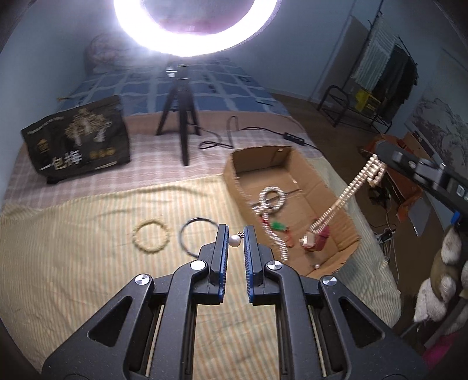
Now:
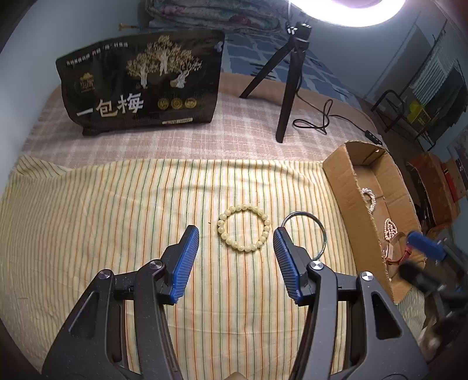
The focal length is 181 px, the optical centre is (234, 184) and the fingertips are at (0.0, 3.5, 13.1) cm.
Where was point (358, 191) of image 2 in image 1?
[238, 192]
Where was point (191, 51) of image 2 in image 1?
[102, 114]
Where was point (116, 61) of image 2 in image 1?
[58, 130]
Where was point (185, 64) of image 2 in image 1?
[100, 124]
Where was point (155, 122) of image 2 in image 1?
[91, 168]
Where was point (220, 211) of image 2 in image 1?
[134, 225]
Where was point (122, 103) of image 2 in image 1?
[67, 158]
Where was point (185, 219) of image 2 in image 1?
[113, 233]
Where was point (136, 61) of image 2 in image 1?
[70, 128]
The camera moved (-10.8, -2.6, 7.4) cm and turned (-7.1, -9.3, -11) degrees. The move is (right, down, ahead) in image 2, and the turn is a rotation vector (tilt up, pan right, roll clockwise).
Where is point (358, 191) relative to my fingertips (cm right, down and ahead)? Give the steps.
Same point in image 1: (238, 192)
Lens distortion: too large to triangulate
Depth ~ 19.4 cm
Right of the camera ~ 16.0 cm
Down from the camera ~ 0.9 cm
Offset = (right, down, depth) - fingertips = (16.0, 0.9, 19.4) - (0.0, 3.5, 13.1) = (16.0, -2.6, 6.3) cm
Is that point where the fingertips would close? no
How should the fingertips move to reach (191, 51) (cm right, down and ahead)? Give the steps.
Same point in image 1: (102, 114)
Lens distortion: too large to triangulate
Depth ~ 17.1 cm
Right of the camera ~ -5.2 cm
Down from the camera ~ -16.2 cm
Offset = (right, down, depth) - fingertips = (-5.2, -16.2, 17.1) - (0.0, 3.5, 13.1) = (-5.2, -19.7, 4.0) cm
Is that point where the fingertips would close? no
